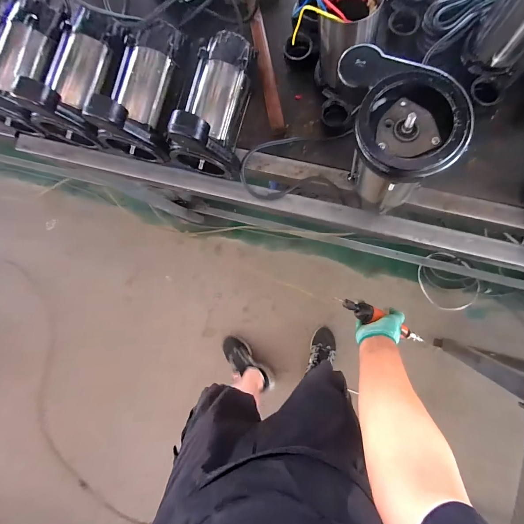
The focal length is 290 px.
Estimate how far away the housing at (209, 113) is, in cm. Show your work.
Edges: (224, 30), (203, 173)
Real size ~ 25.3 cm
Size in pixels = sqrt((224 - 203)**2 + (173 - 30)**2) = 145 px
Distance = focal length * real size / size in pixels = 290 * 25.3 / 145 = 50.6 cm
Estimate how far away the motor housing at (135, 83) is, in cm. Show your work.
Edges: (160, 21), (138, 159)
Real size ~ 24.6 cm
Size in pixels = sqrt((160 - 138)**2 + (159 - 21)**2) = 140 px
Distance = focal length * real size / size in pixels = 290 * 24.6 / 140 = 51.0 cm
